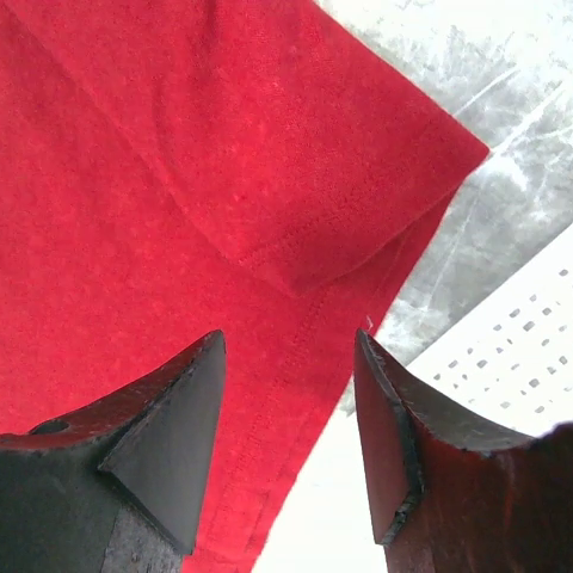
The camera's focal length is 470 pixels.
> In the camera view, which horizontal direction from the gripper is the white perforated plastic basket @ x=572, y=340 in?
right
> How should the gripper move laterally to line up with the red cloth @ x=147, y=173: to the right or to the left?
left
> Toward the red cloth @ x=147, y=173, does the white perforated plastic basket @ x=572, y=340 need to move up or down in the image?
up
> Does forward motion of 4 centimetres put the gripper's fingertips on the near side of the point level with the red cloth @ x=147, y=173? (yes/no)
yes
